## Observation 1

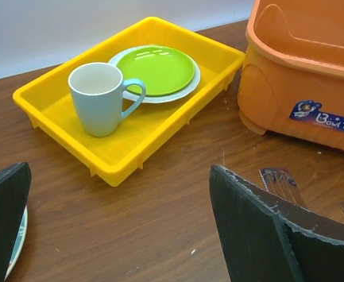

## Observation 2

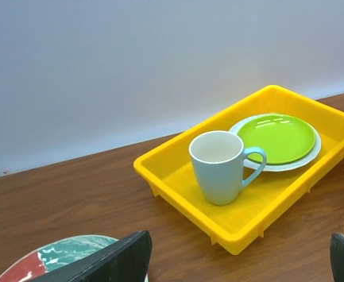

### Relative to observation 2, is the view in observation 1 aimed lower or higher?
lower

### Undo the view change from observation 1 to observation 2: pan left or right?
right

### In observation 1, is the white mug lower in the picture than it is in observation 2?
no

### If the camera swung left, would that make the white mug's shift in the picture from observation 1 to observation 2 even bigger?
yes

